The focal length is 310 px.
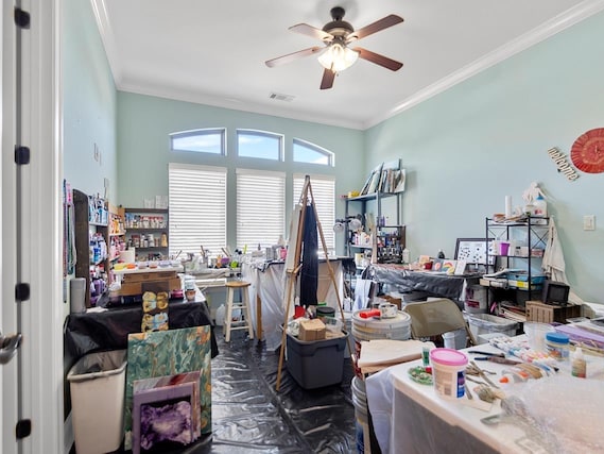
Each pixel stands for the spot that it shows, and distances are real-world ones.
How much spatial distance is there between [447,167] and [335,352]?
111 inches

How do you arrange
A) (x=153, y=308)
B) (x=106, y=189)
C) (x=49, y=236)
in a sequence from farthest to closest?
1. (x=106, y=189)
2. (x=153, y=308)
3. (x=49, y=236)

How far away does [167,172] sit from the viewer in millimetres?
4461

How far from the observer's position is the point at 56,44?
1574 millimetres

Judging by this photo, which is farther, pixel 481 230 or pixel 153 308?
pixel 481 230

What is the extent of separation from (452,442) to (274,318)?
2.70 metres

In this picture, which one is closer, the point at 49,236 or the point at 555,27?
the point at 49,236

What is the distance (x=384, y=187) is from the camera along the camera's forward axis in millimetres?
4790

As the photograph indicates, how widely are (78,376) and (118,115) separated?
3578 millimetres

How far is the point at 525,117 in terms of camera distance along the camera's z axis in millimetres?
3050

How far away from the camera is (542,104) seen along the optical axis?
2.90 metres

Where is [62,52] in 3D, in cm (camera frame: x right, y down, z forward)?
(-132, -96, 172)

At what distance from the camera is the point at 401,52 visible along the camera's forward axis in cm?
332

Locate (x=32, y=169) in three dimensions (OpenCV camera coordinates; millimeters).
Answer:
(-1305, -278, 1516)

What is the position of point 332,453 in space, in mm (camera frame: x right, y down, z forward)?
(184, 1338, 1800)

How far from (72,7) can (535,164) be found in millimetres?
3983

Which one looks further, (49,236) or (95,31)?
(95,31)

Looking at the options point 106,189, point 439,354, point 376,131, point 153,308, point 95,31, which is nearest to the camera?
point 439,354

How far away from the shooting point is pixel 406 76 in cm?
386

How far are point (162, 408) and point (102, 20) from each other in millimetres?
3280

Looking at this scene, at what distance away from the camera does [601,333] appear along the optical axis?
4.48 feet

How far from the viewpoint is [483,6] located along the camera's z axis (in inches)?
103

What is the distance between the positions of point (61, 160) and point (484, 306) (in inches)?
146
